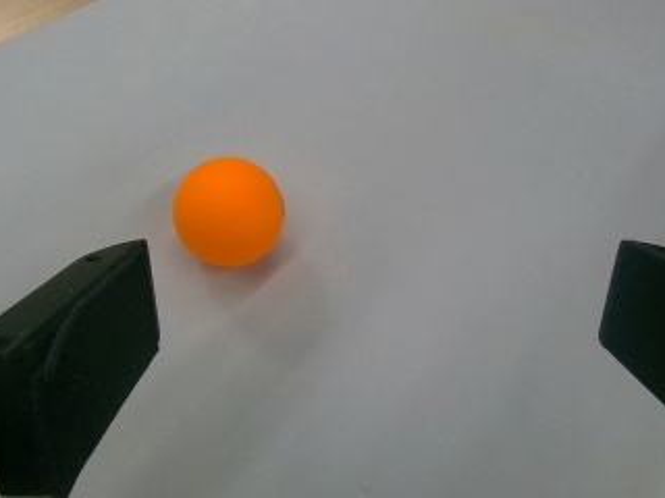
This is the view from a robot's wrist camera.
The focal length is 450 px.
Looking through the camera, the orange ball located at x=227, y=212 is about 15.6 centimetres away.
The physical width of the orange ball located at x=227, y=212 comes out to 3.9 centimetres.
